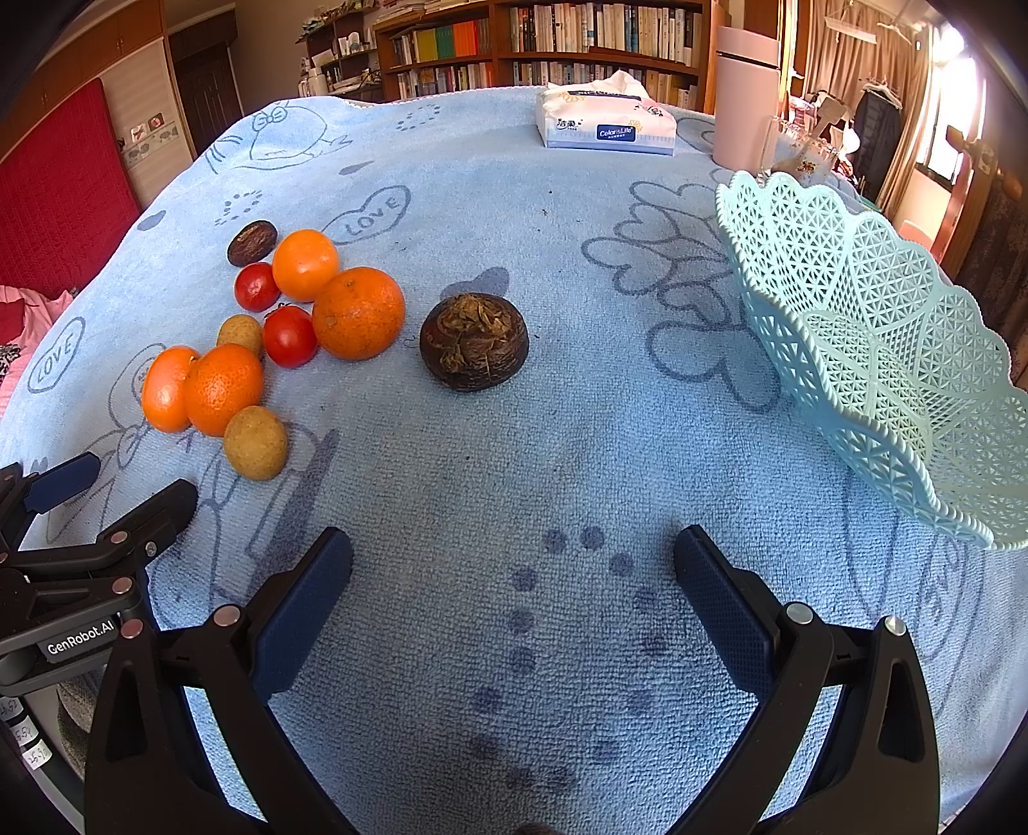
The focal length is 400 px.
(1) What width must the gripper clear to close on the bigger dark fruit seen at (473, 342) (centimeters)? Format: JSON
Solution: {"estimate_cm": 3.9}
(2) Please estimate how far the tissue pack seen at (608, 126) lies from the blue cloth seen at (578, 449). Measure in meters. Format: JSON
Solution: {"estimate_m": 0.317}
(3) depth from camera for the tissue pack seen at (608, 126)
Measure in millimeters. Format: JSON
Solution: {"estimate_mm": 274}
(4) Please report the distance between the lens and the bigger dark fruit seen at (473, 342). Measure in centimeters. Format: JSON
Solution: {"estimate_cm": 13.2}
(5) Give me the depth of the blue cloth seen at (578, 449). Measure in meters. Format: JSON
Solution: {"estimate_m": 0.128}
